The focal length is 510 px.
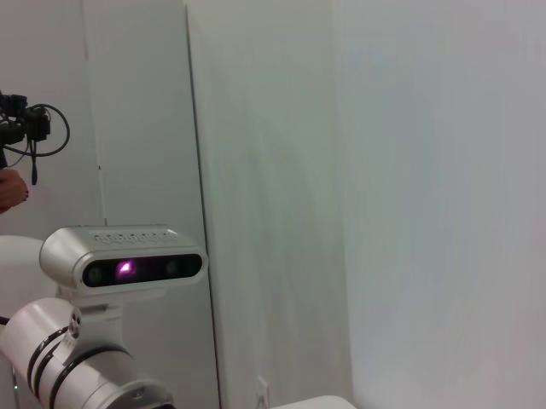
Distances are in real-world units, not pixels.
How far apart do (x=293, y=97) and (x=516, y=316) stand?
0.882 metres

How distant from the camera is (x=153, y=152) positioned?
2.051 metres

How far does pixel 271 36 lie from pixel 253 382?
45.12 inches

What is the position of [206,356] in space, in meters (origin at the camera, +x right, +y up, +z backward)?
(-0.308, -0.639, -2.195)

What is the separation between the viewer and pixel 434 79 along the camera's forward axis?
569 millimetres

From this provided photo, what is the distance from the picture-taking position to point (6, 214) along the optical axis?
6.347 feet

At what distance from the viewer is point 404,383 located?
2.249ft

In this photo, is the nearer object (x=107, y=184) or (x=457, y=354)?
(x=457, y=354)

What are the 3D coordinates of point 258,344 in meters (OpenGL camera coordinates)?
(-0.066, -0.458, -1.705)

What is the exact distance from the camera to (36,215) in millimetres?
1970

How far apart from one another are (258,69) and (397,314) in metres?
0.970

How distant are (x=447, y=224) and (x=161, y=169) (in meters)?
1.637

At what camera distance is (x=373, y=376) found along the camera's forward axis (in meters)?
0.753

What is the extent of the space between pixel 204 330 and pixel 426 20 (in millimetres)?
1829

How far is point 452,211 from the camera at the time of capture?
0.568 meters

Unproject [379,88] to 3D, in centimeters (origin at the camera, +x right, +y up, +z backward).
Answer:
(12.8, 15.0, -66.0)

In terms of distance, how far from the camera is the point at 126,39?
195.5 centimetres

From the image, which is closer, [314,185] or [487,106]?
[487,106]

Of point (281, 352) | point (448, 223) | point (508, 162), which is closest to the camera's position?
point (508, 162)

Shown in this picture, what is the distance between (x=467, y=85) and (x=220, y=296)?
64.87 inches

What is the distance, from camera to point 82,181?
6.587 feet

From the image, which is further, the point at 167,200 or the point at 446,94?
the point at 167,200

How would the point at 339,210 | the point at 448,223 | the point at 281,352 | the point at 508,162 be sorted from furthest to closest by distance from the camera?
the point at 281,352
the point at 339,210
the point at 448,223
the point at 508,162
